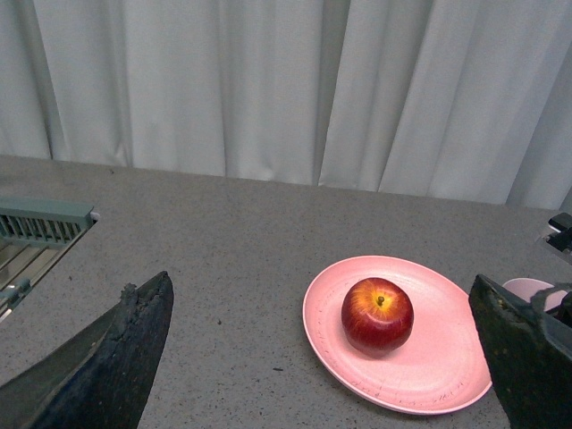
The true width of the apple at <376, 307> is 7.7 cm.
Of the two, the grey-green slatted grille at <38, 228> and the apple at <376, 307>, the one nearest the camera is the apple.
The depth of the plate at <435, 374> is 39.1 cm.
